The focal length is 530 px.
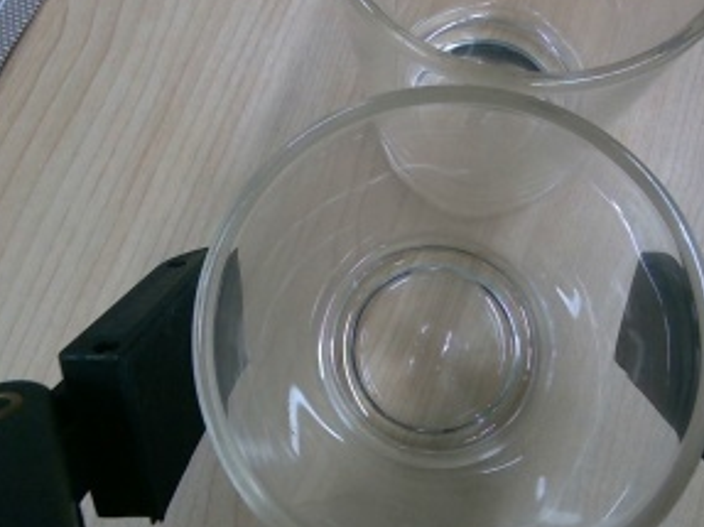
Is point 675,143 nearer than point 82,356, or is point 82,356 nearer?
point 82,356

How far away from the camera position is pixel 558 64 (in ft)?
0.551

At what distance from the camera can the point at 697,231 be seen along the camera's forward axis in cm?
15.3

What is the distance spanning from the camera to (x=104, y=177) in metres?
0.180

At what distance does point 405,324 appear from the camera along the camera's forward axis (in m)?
0.157

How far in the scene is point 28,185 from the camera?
18.3 cm

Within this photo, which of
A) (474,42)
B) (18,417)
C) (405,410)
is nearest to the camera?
(18,417)

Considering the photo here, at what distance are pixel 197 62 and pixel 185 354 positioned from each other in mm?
133

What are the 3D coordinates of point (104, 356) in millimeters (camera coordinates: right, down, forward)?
(-30, 11, 66)

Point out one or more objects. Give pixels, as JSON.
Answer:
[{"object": "clear glass", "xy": [457, 324]}]

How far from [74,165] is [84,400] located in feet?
0.449

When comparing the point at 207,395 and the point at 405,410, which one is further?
the point at 405,410

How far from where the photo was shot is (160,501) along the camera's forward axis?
0.243 ft

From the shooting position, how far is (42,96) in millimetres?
188

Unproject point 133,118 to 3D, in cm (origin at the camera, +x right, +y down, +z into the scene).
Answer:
(-7.3, -4.8, 18.3)

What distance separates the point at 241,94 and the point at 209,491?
12.5 cm

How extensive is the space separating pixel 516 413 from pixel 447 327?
1.20 inches

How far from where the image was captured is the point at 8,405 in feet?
0.217
